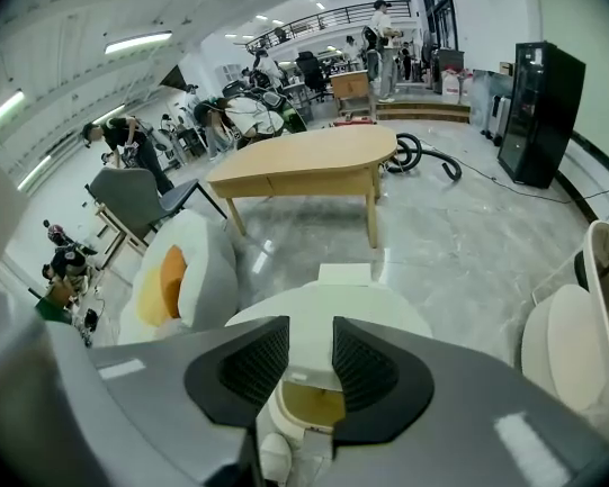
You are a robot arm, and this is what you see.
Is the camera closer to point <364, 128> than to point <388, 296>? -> No
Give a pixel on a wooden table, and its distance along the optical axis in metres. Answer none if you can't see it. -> <311, 161>, 0.570 metres
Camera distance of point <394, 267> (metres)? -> 0.698
